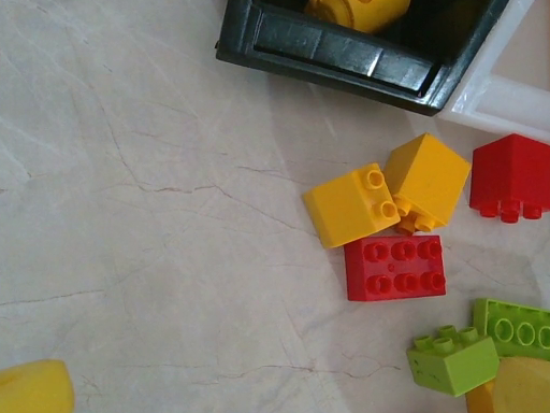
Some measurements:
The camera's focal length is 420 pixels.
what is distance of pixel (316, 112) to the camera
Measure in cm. 23.5 cm.
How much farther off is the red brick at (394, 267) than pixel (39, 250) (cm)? 2.9 cm.
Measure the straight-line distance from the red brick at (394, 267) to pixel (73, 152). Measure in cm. 16.3 cm.
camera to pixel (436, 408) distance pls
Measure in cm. 22.5 cm.
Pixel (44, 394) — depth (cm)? 8.3 cm.
